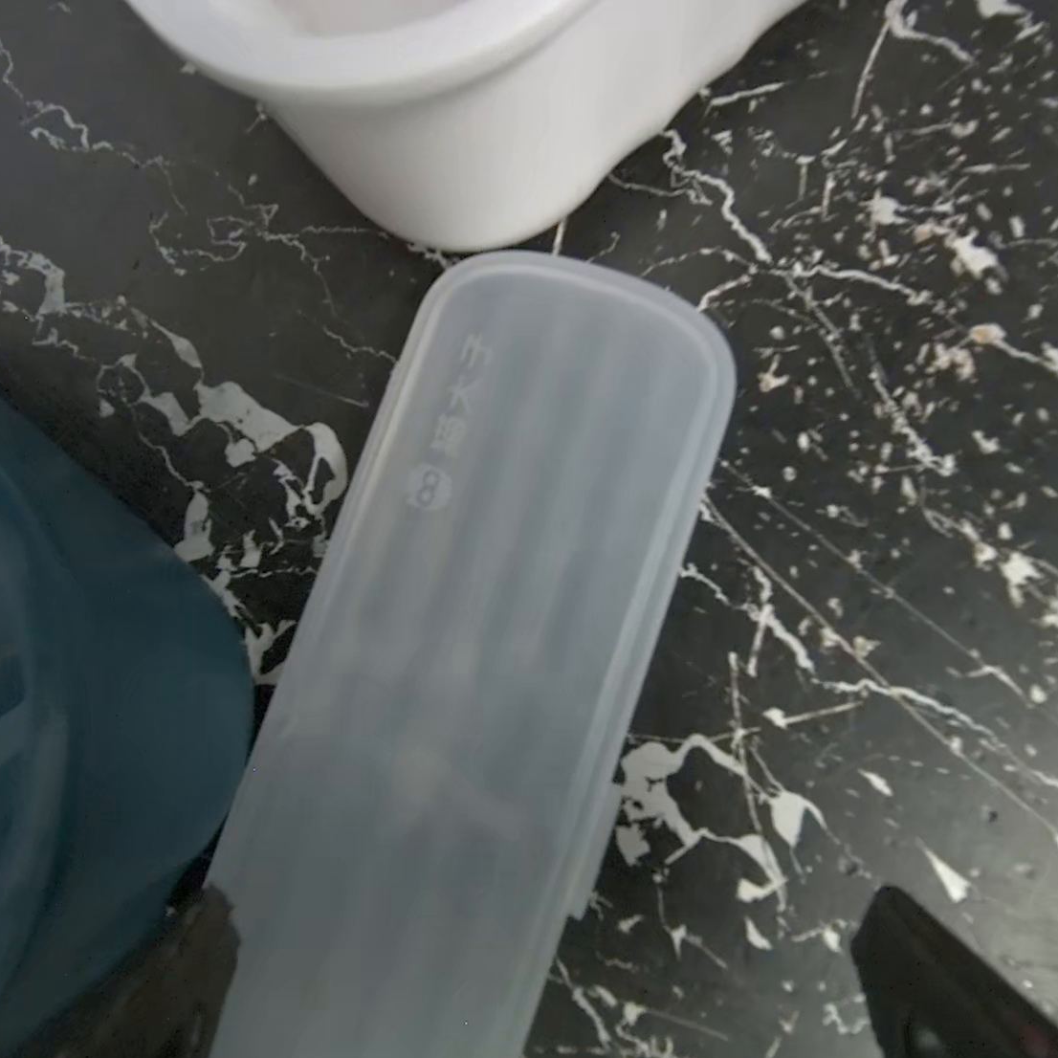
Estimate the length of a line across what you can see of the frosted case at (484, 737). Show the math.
Actual span ≈ 8.0 cm
Edges: (285, 671), (612, 780)
Span in the image = √((612 − 285)² + (780 − 671)²) = 345 px
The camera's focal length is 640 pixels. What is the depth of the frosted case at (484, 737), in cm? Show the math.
Depth = focal length × actual span ÷ span in the image = 640 × 8.0 ÷ 345 = 14.8 cm
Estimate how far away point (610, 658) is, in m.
0.14
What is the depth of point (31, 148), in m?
0.19
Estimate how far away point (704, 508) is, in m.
0.15
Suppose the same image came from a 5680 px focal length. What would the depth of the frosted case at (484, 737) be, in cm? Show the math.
Depth = focal length × actual span ÷ span in the image = 5680 × 8.0 ÷ 345 = 131.7 cm
